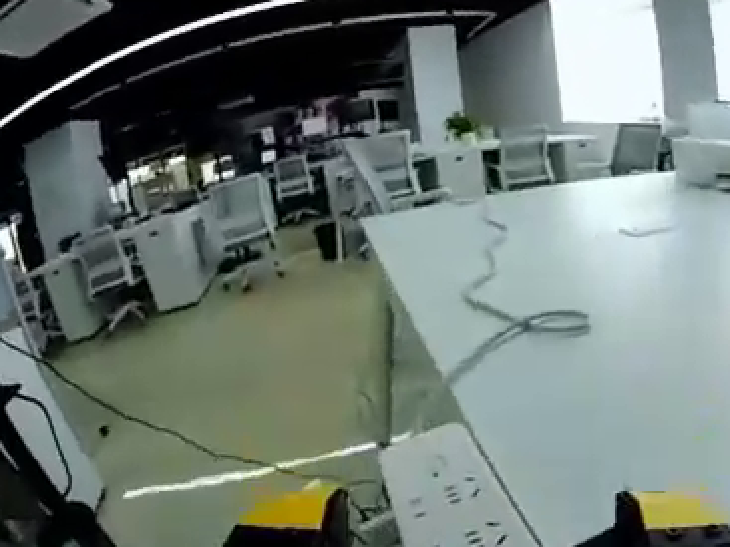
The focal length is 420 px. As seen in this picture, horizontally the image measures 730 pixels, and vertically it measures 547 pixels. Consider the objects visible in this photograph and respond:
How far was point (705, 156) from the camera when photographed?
36.96 inches

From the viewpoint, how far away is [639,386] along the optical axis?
0.965 ft

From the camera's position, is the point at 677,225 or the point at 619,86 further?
the point at 619,86

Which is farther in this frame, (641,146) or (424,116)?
(424,116)

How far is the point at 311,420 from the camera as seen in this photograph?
158.4cm

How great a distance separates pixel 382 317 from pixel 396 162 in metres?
2.380

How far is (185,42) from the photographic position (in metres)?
4.206

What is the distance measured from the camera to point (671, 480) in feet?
0.640

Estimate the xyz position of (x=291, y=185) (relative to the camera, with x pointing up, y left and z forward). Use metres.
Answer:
(1.177, 1.037, 5.573)

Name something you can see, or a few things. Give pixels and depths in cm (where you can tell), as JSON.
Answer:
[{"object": "white printer", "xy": [729, 162], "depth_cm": 89.4}, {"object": "grey cable", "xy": [508, 331]}]

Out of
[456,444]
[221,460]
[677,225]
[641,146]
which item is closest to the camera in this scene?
[456,444]

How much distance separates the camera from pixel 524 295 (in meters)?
0.524

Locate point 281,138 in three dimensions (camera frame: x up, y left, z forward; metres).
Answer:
(1.834, 1.220, 5.493)

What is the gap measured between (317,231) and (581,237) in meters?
3.430

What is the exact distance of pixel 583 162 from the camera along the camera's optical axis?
3.389 meters

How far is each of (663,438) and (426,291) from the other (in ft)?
1.334

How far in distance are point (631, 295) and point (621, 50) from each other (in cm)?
405.9

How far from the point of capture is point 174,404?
6.358 ft
